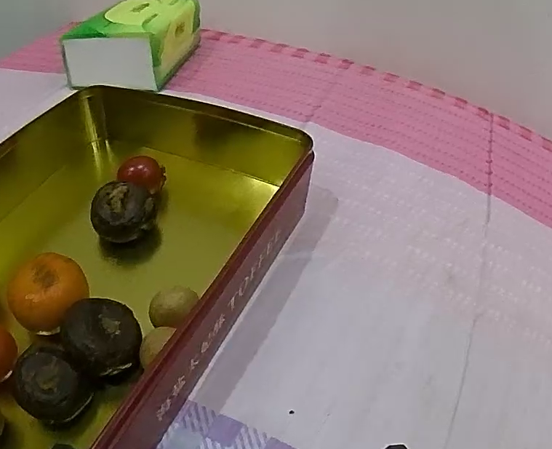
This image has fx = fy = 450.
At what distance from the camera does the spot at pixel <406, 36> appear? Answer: 0.436 metres
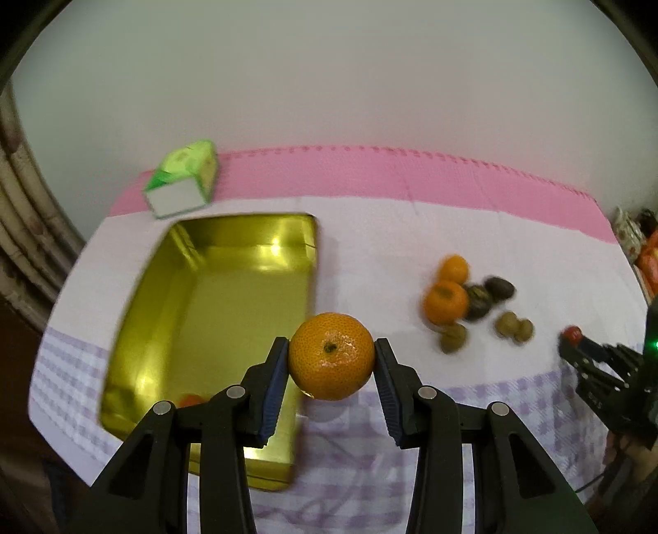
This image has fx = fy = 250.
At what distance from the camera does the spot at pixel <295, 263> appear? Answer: 0.269 metres
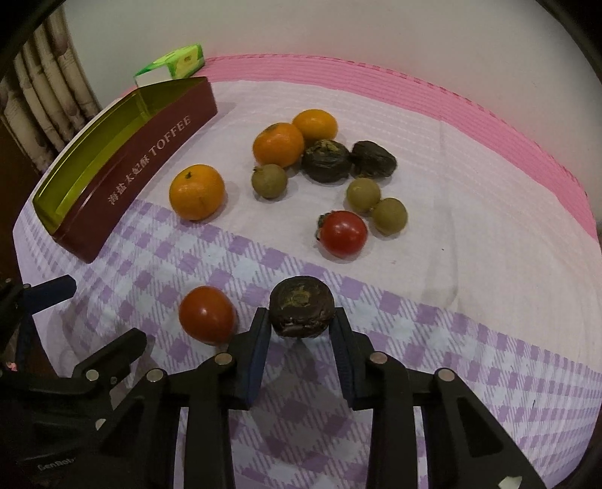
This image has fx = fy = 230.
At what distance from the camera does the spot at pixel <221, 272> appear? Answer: 0.142 metres
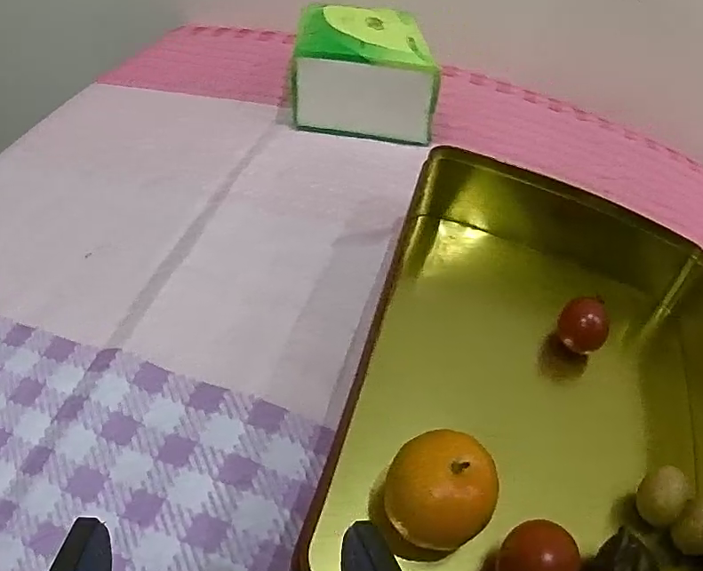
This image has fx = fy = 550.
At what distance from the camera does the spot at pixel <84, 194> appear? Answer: 0.303 metres
